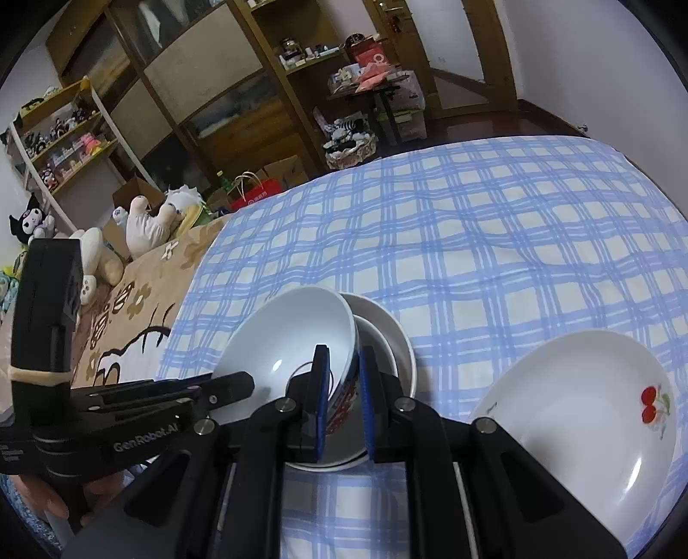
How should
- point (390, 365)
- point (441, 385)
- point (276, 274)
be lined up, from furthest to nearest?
point (276, 274), point (441, 385), point (390, 365)

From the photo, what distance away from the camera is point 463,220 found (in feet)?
0.91

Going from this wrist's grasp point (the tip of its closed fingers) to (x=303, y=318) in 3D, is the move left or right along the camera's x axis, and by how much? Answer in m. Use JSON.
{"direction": "left", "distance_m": 0.028}

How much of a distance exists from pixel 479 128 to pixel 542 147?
1437 mm

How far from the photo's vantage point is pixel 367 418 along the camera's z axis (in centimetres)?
7.6

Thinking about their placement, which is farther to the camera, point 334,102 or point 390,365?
point 334,102

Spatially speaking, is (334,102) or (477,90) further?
(477,90)

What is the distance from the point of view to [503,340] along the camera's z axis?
0.600 ft

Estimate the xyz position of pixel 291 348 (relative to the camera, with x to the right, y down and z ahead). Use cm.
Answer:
(-3.6, 4.5, 18.2)

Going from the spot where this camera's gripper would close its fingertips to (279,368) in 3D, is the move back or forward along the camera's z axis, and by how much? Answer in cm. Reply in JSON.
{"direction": "forward", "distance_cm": 5.4}

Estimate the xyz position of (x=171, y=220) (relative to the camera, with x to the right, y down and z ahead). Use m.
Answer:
(-0.644, -0.241, 0.824)

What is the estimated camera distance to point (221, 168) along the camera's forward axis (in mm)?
1448

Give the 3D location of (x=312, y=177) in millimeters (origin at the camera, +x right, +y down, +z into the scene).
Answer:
(-174, -617, 1434)

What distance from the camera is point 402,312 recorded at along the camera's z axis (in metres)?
0.24

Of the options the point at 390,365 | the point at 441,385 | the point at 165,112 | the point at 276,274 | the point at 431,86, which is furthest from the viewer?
the point at 431,86

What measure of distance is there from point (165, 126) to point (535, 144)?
5.833ft

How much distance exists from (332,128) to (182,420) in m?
1.48

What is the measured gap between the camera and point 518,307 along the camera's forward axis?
0.618ft

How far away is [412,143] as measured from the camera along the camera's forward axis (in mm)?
1415

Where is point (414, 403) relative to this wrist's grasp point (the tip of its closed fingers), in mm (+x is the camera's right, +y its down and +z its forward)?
(22, 2, -50)

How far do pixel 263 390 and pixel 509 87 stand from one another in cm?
229.4

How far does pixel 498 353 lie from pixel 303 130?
1385 mm

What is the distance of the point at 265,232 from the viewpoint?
1.460 ft

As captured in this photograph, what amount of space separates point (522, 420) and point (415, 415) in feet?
0.43

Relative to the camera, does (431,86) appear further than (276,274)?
Yes

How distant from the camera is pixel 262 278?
36.6 centimetres

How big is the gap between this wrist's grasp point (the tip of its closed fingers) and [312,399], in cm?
4.8
